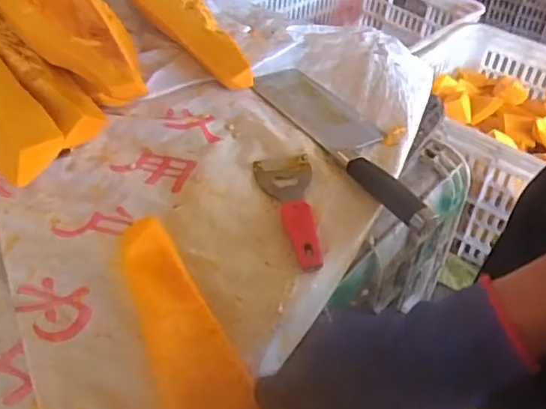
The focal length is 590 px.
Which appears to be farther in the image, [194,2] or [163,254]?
[194,2]

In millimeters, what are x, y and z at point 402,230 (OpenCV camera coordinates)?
(133, 27, 602)

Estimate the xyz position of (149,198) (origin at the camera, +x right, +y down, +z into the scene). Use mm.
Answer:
(-118, -5, 569)

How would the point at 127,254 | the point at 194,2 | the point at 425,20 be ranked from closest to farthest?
the point at 127,254 < the point at 194,2 < the point at 425,20

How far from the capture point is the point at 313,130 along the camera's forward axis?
67.1 cm

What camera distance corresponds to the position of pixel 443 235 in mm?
597

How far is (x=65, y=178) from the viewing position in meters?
0.572

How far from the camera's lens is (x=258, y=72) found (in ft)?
2.501

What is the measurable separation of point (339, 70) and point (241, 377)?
0.480m

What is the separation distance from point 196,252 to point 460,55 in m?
0.858

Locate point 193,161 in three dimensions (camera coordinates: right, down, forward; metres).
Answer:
(-0.082, -0.045, 0.617)

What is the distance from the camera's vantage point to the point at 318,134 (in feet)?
2.188

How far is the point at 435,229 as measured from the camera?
59.8 centimetres

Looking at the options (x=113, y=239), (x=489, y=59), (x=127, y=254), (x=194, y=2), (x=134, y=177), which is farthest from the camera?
(x=489, y=59)

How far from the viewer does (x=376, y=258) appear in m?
0.597

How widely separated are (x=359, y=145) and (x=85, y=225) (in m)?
0.305

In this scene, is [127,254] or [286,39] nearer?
[127,254]

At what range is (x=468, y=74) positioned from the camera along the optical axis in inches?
44.99

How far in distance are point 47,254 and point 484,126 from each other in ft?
2.606

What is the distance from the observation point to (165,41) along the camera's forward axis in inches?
31.52

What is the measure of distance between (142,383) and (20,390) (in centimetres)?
8.3

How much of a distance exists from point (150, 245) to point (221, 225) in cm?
10.5
